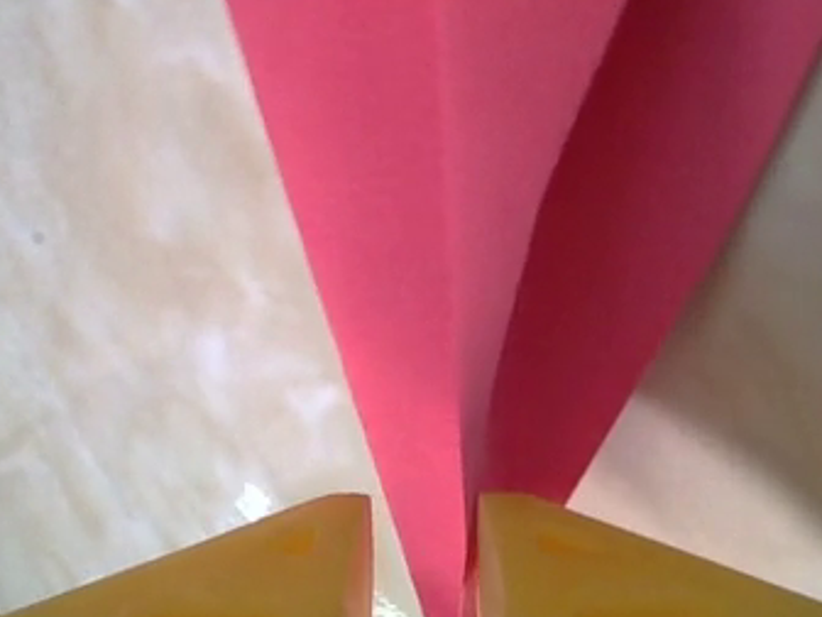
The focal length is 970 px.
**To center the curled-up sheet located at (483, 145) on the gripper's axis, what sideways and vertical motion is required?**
right: 0.6cm, up: 2.9cm

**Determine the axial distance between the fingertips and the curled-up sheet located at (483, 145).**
2.9cm

